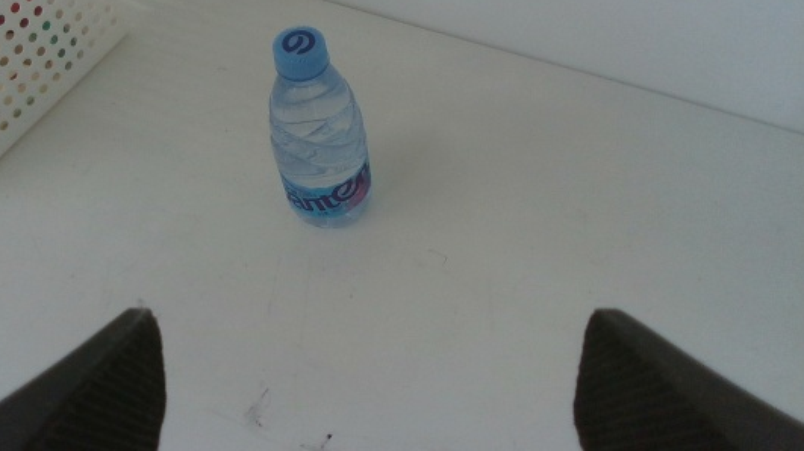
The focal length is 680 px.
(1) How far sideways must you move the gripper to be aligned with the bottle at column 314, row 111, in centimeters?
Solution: left 1.9 cm
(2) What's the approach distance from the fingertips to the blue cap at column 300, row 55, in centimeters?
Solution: 29.1 cm
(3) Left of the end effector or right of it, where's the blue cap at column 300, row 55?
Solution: left
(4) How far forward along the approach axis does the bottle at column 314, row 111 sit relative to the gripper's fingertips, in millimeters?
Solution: 310 mm
